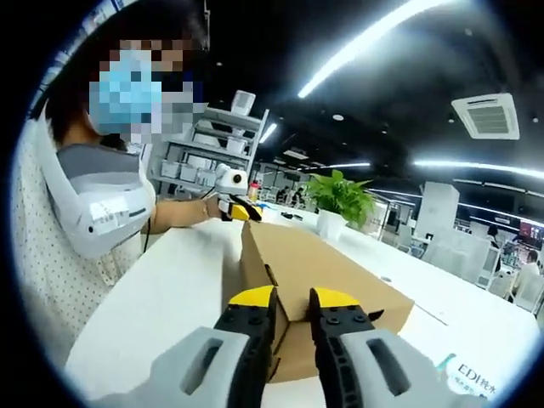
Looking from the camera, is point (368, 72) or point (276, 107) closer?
point (368, 72)

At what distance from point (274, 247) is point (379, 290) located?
0.469 feet

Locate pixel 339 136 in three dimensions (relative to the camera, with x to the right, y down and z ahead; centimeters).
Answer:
(126.7, -170.6, 394.6)

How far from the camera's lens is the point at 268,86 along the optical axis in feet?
8.69

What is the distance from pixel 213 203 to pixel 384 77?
2546 mm

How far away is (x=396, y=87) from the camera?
5.599ft

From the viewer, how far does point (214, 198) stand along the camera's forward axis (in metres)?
0.45

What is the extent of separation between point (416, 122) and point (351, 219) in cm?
278.8

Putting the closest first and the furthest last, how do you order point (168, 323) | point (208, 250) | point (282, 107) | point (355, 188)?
point (168, 323) < point (208, 250) < point (355, 188) < point (282, 107)

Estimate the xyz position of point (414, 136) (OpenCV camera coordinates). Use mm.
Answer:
(2459, -1369, 2610)

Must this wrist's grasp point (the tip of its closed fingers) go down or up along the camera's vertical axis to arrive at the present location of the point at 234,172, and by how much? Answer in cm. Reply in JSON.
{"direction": "up", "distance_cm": 14.3}

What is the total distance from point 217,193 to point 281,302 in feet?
1.24

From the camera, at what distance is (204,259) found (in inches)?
13.05

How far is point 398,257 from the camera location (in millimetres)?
792

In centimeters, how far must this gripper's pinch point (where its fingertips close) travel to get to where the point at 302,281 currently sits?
3.0

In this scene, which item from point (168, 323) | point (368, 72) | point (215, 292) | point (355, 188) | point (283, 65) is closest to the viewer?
point (168, 323)

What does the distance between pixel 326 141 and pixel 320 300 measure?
4816 millimetres

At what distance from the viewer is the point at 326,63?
163.8cm

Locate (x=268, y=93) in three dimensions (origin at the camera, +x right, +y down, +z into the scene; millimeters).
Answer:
(-358, -2167, 2915)

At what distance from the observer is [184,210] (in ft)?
1.45

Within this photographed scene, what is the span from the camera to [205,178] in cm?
233.8

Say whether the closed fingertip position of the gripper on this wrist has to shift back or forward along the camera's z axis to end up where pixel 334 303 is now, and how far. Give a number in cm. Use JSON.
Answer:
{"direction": "back", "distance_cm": 4.2}

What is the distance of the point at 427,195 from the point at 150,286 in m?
5.95

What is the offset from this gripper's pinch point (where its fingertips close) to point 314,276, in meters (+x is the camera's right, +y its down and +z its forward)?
(0.017, 0.016, 0.045)

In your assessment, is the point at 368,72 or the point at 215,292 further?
the point at 368,72

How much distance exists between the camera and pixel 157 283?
0.647ft
